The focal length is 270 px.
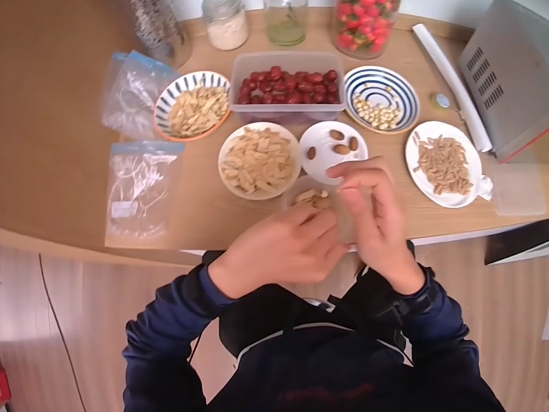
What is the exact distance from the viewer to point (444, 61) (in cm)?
50.6

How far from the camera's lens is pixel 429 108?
508mm

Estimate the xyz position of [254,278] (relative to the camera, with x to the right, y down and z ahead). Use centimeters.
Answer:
(-2.1, 7.6, 27.8)

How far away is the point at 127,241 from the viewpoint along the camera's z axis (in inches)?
19.02

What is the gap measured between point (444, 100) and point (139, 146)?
0.682 metres

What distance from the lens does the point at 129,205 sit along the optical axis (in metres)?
0.505

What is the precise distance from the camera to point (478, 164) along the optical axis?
45.7 cm

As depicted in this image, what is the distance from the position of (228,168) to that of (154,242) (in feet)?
0.676

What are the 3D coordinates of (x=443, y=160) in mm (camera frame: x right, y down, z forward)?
(341, -90, 465)

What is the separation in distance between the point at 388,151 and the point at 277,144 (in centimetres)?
21.7

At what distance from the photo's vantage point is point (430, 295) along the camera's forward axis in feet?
0.964

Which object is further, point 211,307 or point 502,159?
point 502,159

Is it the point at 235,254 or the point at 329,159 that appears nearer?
the point at 235,254

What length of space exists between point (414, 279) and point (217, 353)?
1.729 ft

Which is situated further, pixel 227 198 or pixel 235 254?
pixel 227 198

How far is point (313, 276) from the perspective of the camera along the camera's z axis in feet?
0.828

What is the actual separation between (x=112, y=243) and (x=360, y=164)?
0.499 metres

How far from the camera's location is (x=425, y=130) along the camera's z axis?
488mm

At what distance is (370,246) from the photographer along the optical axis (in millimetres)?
258

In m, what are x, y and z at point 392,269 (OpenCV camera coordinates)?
(0.128, 0.070, 0.269)

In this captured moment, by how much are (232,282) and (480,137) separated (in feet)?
1.913
